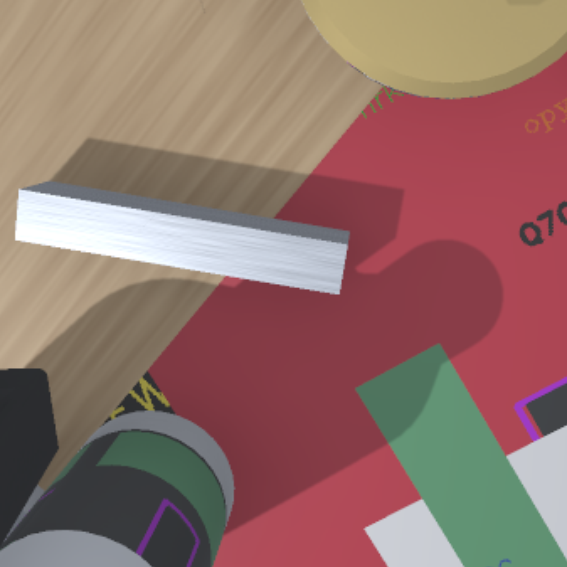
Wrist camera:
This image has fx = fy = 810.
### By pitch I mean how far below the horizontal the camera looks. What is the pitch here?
around 75°

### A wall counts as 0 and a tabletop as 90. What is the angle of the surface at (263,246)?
around 90°

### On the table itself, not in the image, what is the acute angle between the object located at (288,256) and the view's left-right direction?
around 8°

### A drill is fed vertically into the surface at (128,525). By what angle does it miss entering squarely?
around 90°

